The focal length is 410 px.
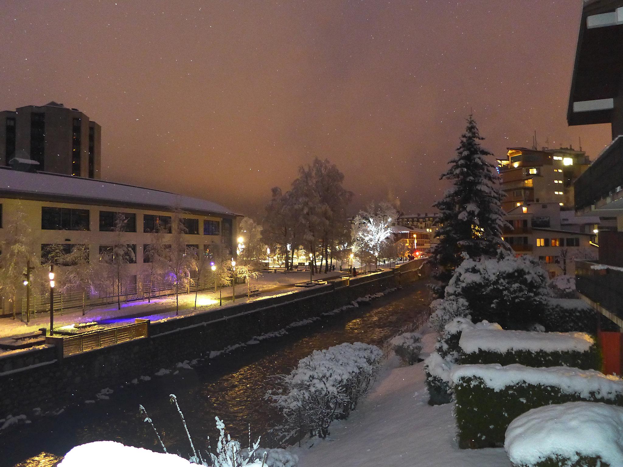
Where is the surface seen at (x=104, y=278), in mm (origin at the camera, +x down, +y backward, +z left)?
(3218, -29156, 14668)

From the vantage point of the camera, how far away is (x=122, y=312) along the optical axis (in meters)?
27.1

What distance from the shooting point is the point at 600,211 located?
1147 centimetres

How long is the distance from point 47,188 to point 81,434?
2042cm

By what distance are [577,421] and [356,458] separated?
17.4 ft

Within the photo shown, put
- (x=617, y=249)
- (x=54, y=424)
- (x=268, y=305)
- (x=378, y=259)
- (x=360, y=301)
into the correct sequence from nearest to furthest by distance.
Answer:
1. (x=617, y=249)
2. (x=54, y=424)
3. (x=268, y=305)
4. (x=360, y=301)
5. (x=378, y=259)

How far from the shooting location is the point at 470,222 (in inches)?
950

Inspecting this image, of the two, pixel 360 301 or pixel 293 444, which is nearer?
pixel 293 444

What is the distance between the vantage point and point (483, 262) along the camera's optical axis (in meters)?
17.1

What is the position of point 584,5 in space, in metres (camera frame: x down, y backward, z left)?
(-5.58, -10.08, -6.68)

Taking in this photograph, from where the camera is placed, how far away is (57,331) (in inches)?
765

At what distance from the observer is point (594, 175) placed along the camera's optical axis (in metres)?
11.0

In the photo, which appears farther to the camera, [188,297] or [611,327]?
[188,297]

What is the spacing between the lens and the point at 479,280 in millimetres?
16438

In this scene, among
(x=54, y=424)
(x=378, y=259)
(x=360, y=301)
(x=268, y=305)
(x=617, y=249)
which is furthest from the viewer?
(x=378, y=259)

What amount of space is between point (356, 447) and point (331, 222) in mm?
47161

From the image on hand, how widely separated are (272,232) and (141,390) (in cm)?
4014

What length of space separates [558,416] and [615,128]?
11588mm

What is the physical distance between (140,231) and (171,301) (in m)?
8.16

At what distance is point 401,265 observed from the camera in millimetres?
69438

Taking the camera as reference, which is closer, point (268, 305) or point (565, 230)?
point (268, 305)

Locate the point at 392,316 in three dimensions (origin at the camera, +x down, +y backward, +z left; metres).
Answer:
(7.51, -37.47, -7.34)

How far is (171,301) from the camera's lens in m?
32.1
